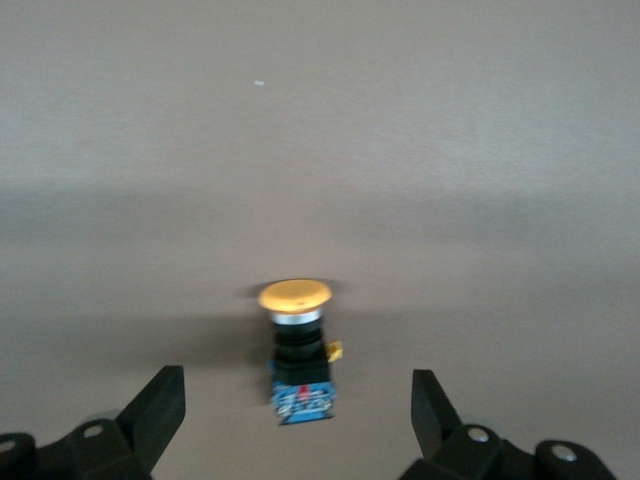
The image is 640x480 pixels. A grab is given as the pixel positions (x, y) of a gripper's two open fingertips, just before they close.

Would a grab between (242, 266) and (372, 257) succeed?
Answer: No

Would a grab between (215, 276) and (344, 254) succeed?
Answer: No

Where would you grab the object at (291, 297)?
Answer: [[251, 350], [355, 336]]

